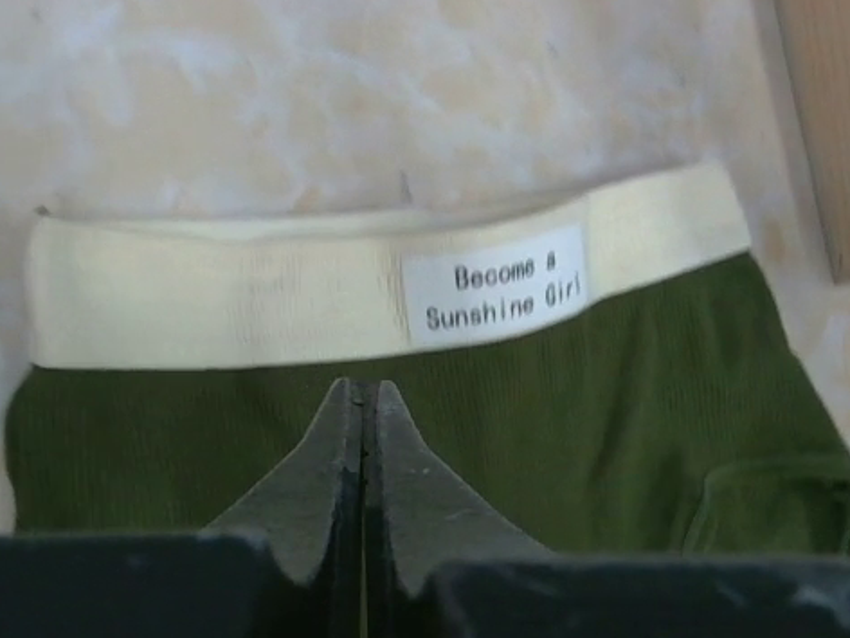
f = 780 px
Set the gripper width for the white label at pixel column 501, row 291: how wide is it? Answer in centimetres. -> 3.0 centimetres.
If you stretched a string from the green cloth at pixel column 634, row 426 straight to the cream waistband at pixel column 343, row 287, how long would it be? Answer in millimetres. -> 118 millimetres.
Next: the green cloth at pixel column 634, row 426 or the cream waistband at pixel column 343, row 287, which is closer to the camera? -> The cream waistband.
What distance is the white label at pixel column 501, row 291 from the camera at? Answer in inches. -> 10.2 inches.
